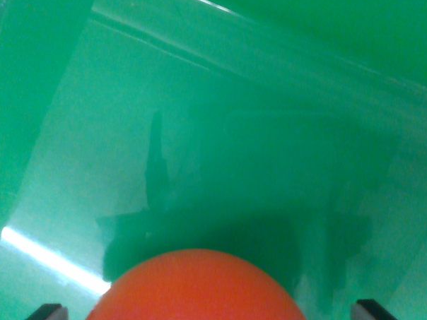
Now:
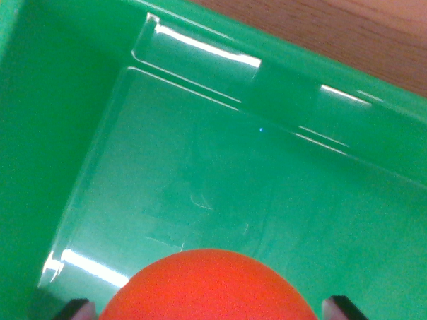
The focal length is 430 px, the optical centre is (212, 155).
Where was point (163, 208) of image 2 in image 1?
[118, 244]
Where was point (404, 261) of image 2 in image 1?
out of view
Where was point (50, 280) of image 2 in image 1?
out of view
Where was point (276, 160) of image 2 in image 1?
[363, 142]
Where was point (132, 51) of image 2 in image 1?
out of view
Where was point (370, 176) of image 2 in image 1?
out of view
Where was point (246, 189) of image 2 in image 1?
[295, 206]
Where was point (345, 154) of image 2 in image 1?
out of view
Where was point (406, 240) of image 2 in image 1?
out of view
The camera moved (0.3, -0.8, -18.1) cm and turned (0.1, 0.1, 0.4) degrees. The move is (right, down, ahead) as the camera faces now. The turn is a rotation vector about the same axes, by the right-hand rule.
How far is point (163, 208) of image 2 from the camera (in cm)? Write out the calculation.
Same point in image 1: (118, 244)
Lens distortion: small
Corrected for the turn = (118, 244) rotated by (-0.1, -0.1, -0.4) degrees = (118, 245)
Shift in x = 118 - 163 = -45 px
Pixels from centre = 118 - 212 = -94 px
Depth = (focal length · move right - pixels from centre · move ahead) / shift = (430 · 0.3 - (-94) · (-18.1)) / (-45) = (129 - 1701.4) / (-45) = -1572.4 / (-45) = 34.9 cm
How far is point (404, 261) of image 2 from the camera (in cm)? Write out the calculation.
Same point in image 1: out of view, so can't triangulate
Estimated depth ≈ 33.9 cm
